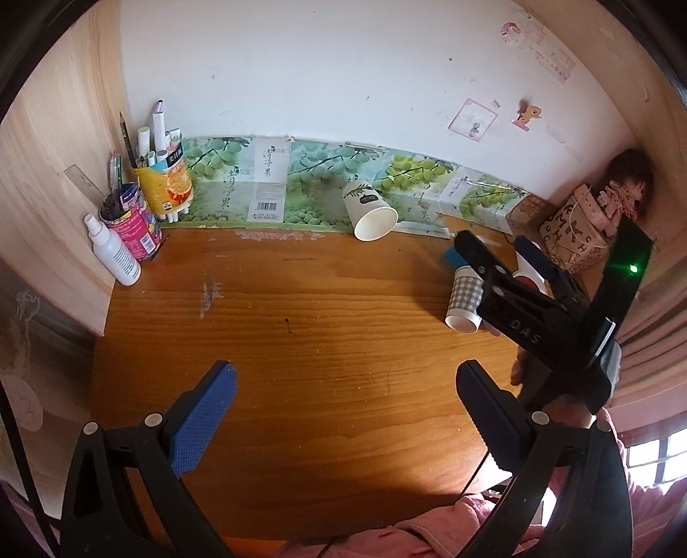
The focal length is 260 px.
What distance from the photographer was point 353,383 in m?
0.318

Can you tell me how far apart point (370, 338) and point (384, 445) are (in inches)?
5.72

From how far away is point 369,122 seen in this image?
0.349 meters

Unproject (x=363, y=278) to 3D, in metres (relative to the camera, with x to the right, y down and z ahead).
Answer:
(0.028, -0.014, 0.391)

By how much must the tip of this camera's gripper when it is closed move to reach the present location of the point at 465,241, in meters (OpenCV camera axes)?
(0.088, -0.068, 0.043)

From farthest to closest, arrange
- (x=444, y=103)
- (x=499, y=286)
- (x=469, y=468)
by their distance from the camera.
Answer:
(x=444, y=103) > (x=469, y=468) > (x=499, y=286)

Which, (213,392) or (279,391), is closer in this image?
(213,392)

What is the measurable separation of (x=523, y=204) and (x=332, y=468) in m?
0.680

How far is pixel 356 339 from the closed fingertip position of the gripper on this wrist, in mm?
219

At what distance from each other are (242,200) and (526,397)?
46.3cm

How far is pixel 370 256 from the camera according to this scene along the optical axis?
413mm

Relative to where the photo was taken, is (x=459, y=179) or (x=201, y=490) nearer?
(x=201, y=490)

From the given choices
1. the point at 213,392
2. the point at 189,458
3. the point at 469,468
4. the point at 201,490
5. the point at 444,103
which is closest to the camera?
the point at 189,458

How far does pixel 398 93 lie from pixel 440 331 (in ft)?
1.195

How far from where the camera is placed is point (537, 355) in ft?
0.406

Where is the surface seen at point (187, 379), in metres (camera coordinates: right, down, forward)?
(-0.193, 0.113, 0.270)

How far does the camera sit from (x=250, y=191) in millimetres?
419

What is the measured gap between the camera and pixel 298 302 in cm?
35.2

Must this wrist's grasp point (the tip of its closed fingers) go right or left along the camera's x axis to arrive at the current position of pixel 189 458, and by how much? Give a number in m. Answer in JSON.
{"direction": "left", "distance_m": 0.051}

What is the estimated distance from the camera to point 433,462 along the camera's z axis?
0.941ft

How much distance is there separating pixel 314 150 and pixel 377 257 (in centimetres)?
20.4

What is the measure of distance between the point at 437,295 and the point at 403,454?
249 mm

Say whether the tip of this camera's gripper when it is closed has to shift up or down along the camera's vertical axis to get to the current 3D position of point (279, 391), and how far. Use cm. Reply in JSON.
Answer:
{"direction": "down", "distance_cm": 8.9}

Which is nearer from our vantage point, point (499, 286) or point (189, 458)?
point (189, 458)

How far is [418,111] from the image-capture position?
0.330 metres

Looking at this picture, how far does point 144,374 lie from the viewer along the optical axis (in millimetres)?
255

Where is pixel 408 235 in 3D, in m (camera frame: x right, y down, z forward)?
(0.115, -0.093, 0.454)
